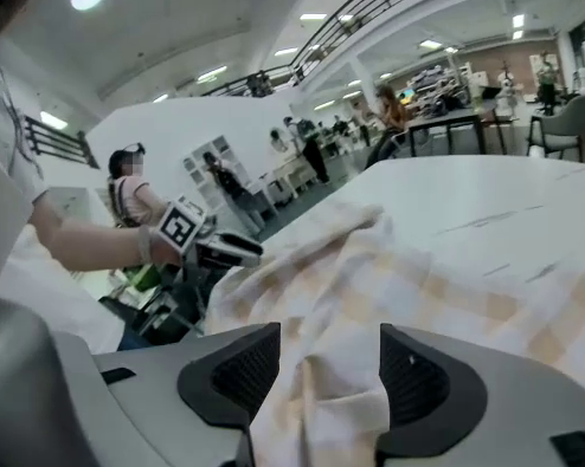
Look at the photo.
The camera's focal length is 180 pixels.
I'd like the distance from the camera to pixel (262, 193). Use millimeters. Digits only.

3433

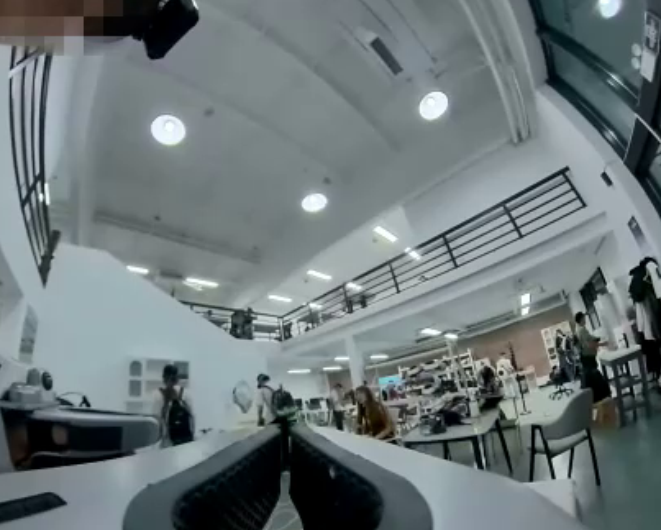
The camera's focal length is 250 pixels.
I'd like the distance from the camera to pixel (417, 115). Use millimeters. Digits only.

4801

